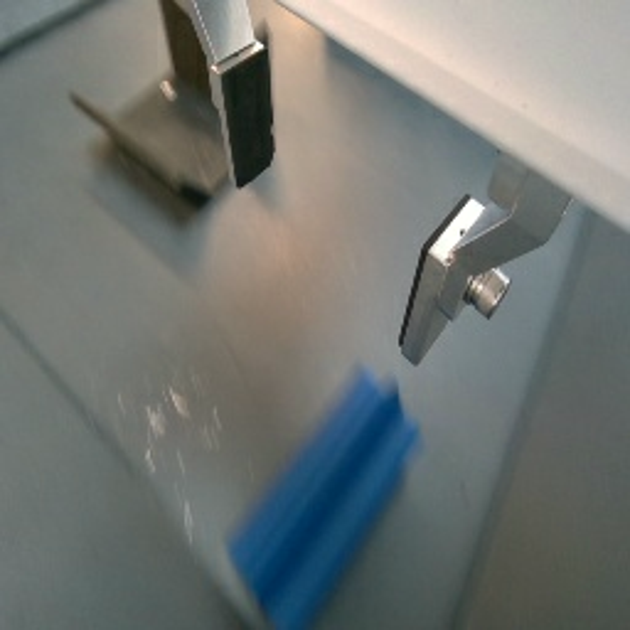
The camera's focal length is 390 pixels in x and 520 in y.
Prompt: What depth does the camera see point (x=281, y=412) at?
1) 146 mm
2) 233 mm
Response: 2

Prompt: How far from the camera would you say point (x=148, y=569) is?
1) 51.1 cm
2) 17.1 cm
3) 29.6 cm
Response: 2

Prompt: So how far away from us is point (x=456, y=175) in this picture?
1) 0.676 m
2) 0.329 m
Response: 2

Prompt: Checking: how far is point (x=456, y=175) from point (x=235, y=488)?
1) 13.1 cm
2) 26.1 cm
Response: 2

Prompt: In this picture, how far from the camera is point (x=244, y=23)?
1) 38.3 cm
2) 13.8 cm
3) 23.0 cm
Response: 2

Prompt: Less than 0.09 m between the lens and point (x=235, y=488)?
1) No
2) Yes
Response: 1

